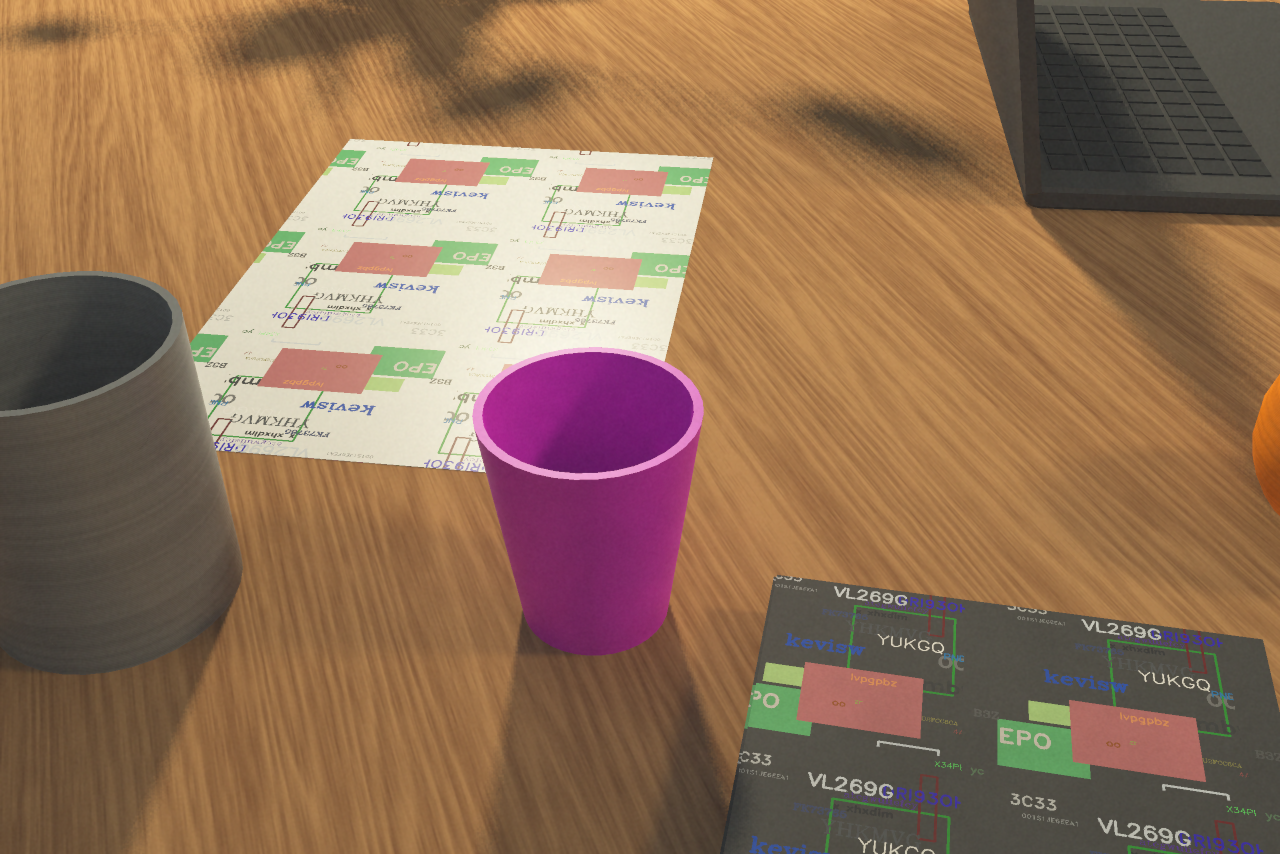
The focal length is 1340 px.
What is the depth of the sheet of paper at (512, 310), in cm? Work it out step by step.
True size ≈ 21.0 cm
Edge pixels: (227, 296), (674, 318)
Apparent size = √((674 − 227)² + (318 − 296)²) = 448 px
Distance from the camera = focal length × true size ÷ apparent size = 1340 × 21.0 ÷ 448 = 62.8 cm
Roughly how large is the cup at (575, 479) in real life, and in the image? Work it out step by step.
True size ≈ 9.7 cm
Edge pixels: (546, 642), (600, 347)
Apparent size = √((600 − 546)² + (642 − 347)²) = 300 px
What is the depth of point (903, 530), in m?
0.483
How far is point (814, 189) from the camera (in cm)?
71.1
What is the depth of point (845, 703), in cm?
39.3
